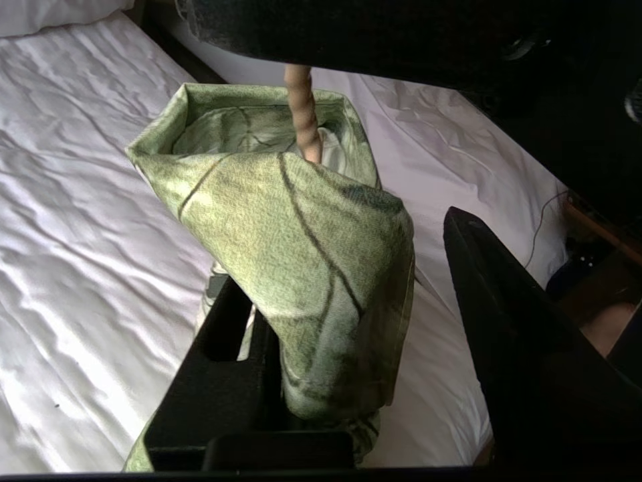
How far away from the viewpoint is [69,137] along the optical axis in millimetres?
653

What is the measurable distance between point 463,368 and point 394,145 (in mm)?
822

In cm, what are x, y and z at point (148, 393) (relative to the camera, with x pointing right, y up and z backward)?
(-17.3, -15.2, -42.9)

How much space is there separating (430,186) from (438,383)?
30.85 inches

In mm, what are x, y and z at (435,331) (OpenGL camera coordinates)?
(184, -145, -692)

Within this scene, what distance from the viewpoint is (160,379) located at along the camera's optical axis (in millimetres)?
446

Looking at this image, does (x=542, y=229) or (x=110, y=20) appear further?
(x=542, y=229)

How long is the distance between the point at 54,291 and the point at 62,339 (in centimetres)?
6.2

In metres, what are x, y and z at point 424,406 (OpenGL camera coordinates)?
(0.139, -0.222, -0.573)

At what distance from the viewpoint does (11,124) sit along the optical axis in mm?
620

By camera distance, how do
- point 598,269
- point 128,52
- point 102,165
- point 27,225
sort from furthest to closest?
point 598,269
point 128,52
point 102,165
point 27,225

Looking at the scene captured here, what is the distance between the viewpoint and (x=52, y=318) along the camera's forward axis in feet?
1.45

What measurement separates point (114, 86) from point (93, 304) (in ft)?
1.66

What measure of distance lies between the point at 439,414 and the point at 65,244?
20.54 inches

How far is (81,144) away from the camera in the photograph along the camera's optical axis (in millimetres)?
652

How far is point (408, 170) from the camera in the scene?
1.31m

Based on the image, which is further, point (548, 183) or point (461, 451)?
point (548, 183)

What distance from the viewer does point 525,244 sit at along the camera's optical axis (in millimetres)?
1212

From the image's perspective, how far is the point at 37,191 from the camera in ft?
1.81

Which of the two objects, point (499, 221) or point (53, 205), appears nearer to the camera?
point (53, 205)

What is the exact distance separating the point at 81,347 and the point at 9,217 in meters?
0.20

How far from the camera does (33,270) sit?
474mm

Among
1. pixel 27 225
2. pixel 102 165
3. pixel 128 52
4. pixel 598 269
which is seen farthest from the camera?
pixel 598 269
